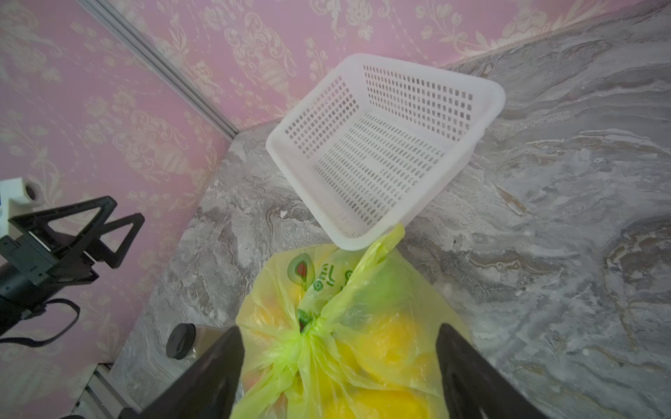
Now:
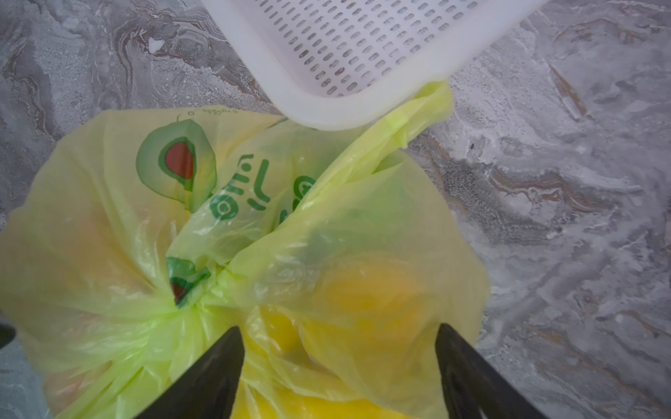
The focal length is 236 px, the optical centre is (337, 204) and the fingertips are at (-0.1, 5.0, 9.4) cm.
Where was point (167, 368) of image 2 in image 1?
[296, 366]
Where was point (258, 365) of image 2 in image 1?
[334, 368]
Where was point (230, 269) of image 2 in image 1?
[321, 316]
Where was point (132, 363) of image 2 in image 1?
[281, 365]
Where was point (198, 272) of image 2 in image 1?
[308, 317]
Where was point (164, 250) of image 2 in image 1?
[296, 307]
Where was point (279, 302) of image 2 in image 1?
[342, 334]
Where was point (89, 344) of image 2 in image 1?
[267, 353]
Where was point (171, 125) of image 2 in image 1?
[298, 255]
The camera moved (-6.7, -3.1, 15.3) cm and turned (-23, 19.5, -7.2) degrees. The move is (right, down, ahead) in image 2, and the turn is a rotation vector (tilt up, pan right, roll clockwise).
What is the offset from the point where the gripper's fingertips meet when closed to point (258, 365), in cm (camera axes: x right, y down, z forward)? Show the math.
Same point in image 1: (334, 368)
Lens distortion: small
With the camera's turn undone = (334, 368) rotated by (23, -19.5, 7.2) degrees = (243, 253)
Disparity in y = 253 − 365 = -112 px
Pixels from centre = 253 − 204 = 49 px
Depth = (focal length × move down − pixels from centre × move ahead) / disparity = (236 × (-3.1) − 49 × 15.3) / (-112) = (-731.6 − 749.7) / (-112) = -1481.3 / (-112) = 13.2 cm
Right of the camera ≈ -4.5 cm
Down from the camera ≈ 8.5 cm
Offset = (right, down, depth) − fingertips = (-4.5, 8.5, 13.2) − (-0.1, 5.0, 9.4) = (-4.4, 3.5, 3.8) cm
Between the fingers? no
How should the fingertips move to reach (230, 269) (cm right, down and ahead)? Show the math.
Same point in image 1: (321, 316)
Lens distortion: small, but non-square pixels can throw off triangulation
Depth ≈ 11.3 cm
Right of the camera ≈ -5.1 cm
Down from the camera ≈ 2.9 cm
Offset = (right, down, depth) − fingertips = (-5.1, 2.9, 11.3) − (-0.1, 5.0, 9.4) = (-5.0, -2.1, 1.9) cm
Between the fingers? no
